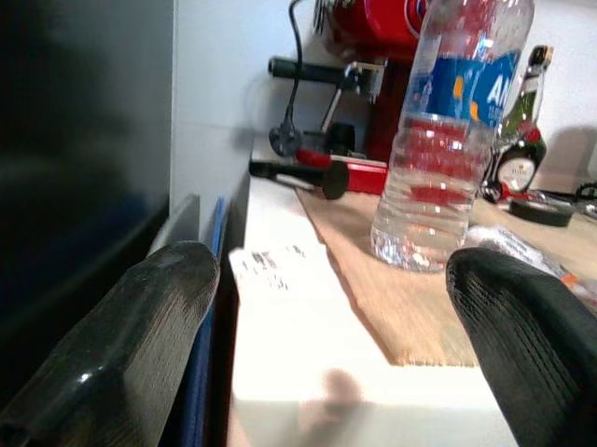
Operator: Is the surface at (244, 300) located more distant from the camera compared to the bottle near (450, 139)? Reply YES or NO.
Robot: NO
Operator: please estimate depth for the surface at (372, 241)
(in metres) Reply in plain English.
Robot: I'd estimate 0.281 m.
Operator: Which has more distance from the camera: the surface at (318, 33) or the surface at (440, 71)? Reply in plain English.
Robot: It's the surface at (318, 33).
